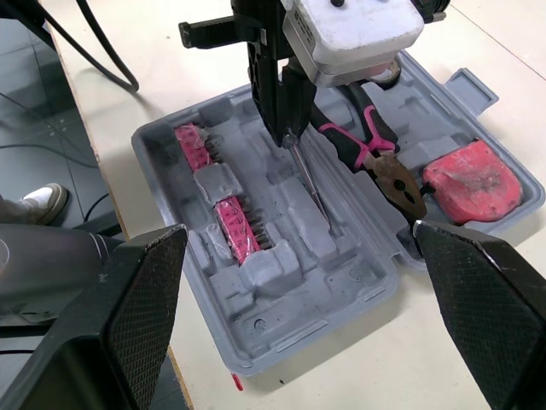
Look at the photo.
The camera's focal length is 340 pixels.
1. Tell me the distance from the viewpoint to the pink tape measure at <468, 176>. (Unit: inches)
Roughly 9.2 in.
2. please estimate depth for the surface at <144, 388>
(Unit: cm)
About 6.8 cm from the camera.
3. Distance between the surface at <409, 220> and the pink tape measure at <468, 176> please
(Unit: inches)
Estimated: 2.1 in.
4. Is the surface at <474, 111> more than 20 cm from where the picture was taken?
Yes.
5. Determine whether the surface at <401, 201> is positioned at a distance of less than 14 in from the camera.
Yes.
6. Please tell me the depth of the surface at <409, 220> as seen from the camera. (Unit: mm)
232 mm, roughly.
